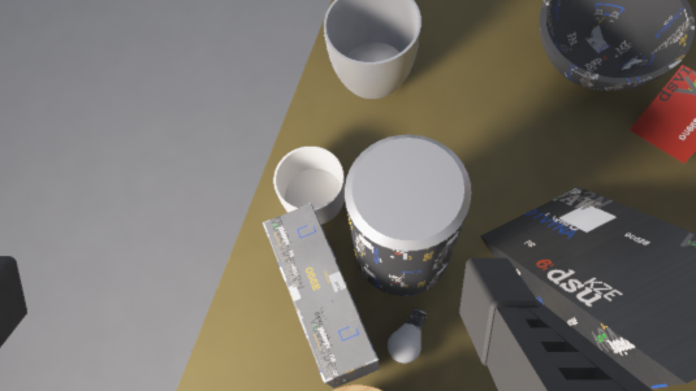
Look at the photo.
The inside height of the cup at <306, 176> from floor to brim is 3cm.
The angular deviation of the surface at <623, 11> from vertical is 34 deg.
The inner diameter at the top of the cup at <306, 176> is 5cm.
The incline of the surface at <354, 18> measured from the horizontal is 83 deg.
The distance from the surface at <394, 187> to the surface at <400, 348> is 12cm.
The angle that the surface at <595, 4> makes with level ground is 57 deg.
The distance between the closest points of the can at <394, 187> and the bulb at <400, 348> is 1cm.
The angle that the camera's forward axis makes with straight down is 22 deg.
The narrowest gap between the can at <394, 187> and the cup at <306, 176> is 2cm.
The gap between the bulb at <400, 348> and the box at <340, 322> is 1cm.
